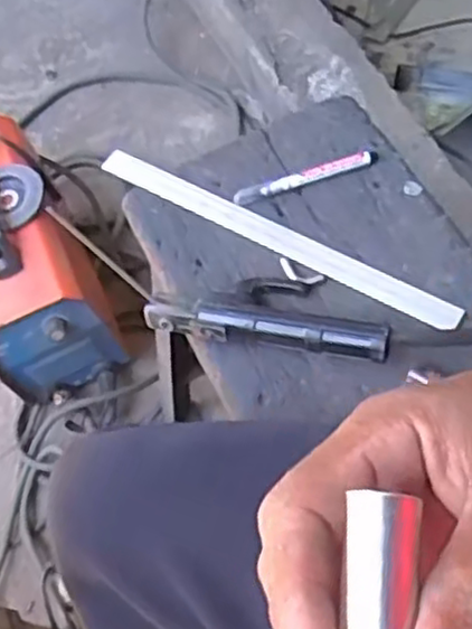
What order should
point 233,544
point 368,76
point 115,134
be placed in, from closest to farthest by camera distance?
point 233,544 < point 368,76 < point 115,134

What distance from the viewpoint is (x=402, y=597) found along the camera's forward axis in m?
0.181

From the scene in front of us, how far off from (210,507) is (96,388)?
1.997 ft

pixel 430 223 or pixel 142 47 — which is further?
pixel 142 47

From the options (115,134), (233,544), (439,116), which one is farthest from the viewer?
(439,116)

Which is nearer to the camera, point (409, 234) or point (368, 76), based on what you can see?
point (409, 234)

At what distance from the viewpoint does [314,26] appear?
1178 mm

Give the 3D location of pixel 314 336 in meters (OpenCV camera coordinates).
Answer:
(0.061, 0.017, 0.593)

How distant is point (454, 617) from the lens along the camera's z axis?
0.575ft

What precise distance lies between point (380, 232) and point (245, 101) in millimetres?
648

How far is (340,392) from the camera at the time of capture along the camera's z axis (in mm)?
615

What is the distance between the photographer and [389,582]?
182mm

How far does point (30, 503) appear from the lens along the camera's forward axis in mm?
988

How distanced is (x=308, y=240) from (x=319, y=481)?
0.476m

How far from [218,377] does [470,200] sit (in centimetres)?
57.8

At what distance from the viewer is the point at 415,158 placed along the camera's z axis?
1.070m

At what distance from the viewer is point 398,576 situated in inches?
7.18

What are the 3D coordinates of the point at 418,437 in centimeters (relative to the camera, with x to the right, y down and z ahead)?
(5.2, 3.5, 21.7)

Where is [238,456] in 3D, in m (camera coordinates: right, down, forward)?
(0.002, 0.087, 0.469)

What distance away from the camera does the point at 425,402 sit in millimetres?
222

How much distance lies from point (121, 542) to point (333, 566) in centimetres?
30.2

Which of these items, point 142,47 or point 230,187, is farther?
point 142,47
